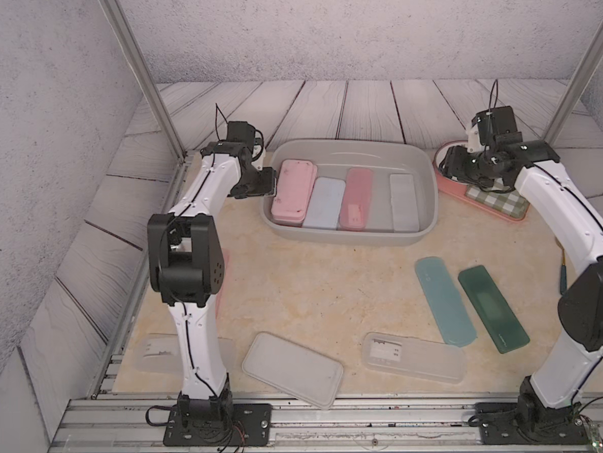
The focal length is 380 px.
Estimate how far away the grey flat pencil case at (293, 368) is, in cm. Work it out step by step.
Opposite edges: (247, 349), (339, 387)
True span: about 20.9 cm
Span in pixels = sqrt((339 - 247)^2 + (387 - 349)^2) = 100 px
Depth = focal length * true span / span in pixels = 380 * 20.9 / 100 = 79.4 cm
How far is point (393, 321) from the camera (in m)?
0.877
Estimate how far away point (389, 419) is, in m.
0.762
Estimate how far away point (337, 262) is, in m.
0.981
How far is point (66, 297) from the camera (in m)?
0.756
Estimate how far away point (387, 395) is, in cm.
79.9
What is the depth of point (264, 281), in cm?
94.7
